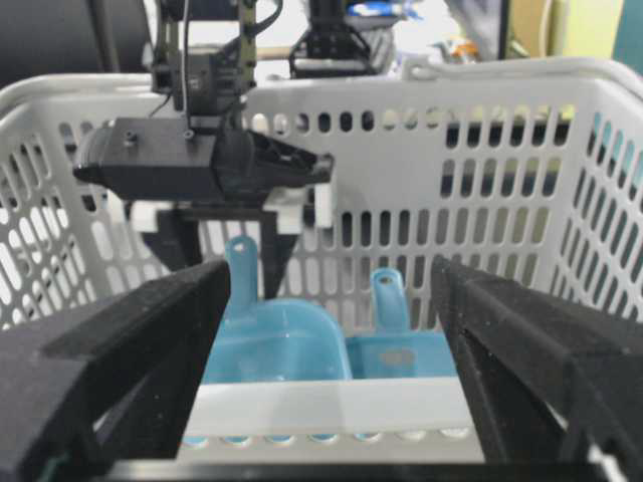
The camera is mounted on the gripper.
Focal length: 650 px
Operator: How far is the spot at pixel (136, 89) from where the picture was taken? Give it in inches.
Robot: roughly 14.2 inches
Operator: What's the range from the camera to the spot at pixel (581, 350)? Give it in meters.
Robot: roughly 0.090 meters
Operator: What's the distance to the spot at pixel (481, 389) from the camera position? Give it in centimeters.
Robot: roughly 13.0 centimeters
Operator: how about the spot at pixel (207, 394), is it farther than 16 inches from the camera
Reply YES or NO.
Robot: NO
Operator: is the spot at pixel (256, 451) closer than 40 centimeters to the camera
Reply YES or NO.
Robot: YES
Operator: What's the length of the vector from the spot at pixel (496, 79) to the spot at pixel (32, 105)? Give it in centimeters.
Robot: roughly 25.5 centimeters
